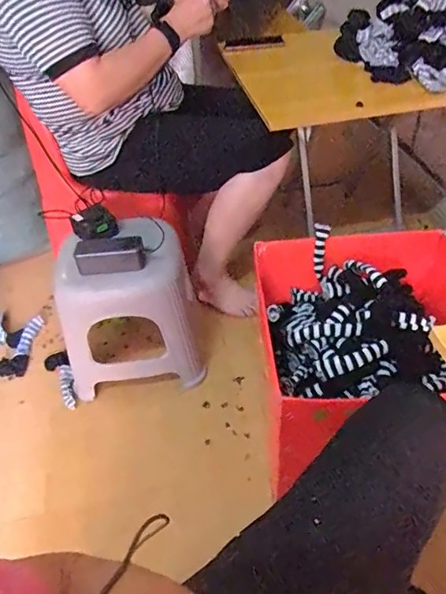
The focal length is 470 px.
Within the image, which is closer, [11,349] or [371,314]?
[371,314]

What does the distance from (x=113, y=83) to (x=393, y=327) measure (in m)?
0.757

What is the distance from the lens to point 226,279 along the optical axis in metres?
1.289

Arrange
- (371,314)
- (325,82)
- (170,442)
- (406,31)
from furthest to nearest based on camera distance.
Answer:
1. (325,82)
2. (406,31)
3. (170,442)
4. (371,314)

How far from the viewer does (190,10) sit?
1.047m

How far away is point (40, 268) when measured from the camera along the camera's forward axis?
1541 mm

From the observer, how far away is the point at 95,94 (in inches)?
39.56

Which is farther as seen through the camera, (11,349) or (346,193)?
(346,193)

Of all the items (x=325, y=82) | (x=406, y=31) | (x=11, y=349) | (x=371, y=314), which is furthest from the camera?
(x=325, y=82)

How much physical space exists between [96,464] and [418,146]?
142.5 centimetres

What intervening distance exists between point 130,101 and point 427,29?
73.0 centimetres

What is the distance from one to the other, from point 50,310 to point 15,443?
0.452 metres

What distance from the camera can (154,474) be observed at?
0.986 m

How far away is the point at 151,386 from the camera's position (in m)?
1.085

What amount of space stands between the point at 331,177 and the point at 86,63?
2.770ft

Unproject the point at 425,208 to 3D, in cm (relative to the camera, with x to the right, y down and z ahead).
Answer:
(70.4, -30.9, 162.0)

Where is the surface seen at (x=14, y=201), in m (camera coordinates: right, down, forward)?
(-0.658, -0.302, 1.469)

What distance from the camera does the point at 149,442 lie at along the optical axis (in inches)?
40.27

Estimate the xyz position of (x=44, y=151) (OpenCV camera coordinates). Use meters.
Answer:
(-0.474, -0.386, 1.235)

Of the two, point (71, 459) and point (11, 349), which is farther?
point (11, 349)

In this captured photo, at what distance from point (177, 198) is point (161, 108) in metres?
0.229

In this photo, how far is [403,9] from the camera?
116.0 centimetres

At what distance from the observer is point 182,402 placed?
1068 millimetres
